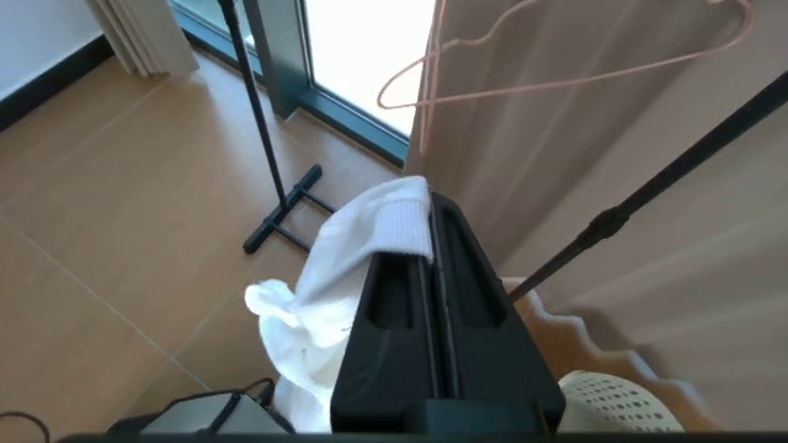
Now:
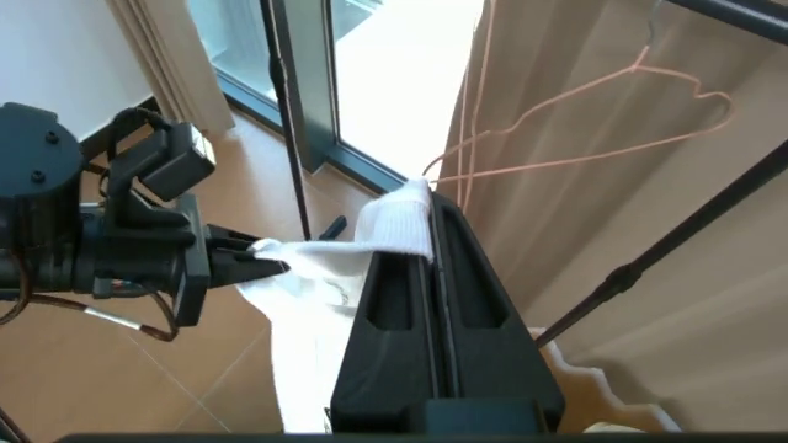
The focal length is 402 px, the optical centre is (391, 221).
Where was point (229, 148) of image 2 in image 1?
[194, 92]
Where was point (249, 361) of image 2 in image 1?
[222, 315]
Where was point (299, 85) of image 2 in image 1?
[263, 17]
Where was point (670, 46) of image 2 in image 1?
out of view
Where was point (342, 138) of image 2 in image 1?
[317, 81]
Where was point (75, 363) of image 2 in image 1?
[37, 321]
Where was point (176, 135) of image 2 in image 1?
moved
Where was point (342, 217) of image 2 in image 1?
[318, 166]
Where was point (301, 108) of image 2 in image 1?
[267, 49]
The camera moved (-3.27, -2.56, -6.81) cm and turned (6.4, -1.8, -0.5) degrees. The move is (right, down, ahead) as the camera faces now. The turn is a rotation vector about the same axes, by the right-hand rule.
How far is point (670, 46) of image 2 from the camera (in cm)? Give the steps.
Match in image 1: out of view, so can't triangulate
Estimated depth ~ 53.1 cm
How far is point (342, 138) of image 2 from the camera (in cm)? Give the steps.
Match in image 1: (317, 81)
Lens distortion: small
With the camera's turn undone = (317, 81) rotated by (-6.4, 1.8, 0.5) degrees = (333, 130)
Parallax in x = 333 - 342 = -9 px, too small to triangulate
Estimated depth ~ 170.2 cm
